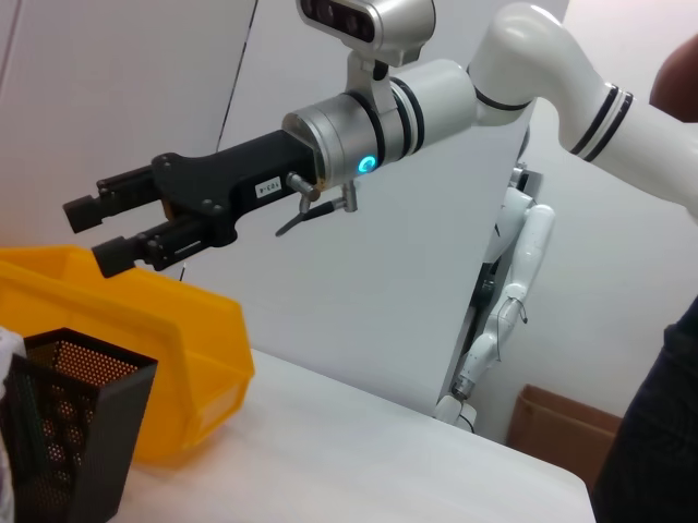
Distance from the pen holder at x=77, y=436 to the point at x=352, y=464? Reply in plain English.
Just about 32.8 centimeters.
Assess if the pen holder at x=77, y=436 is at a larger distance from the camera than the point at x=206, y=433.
no
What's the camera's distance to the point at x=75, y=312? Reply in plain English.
Roughly 51.2 centimeters from the viewpoint.
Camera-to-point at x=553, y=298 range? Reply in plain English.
Close to 285.7 centimeters.
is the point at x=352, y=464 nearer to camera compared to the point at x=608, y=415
yes
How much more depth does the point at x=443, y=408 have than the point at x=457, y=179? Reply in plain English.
Roughly 139.2 centimeters.
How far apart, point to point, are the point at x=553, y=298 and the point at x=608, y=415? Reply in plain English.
Approximately 54.0 centimeters.
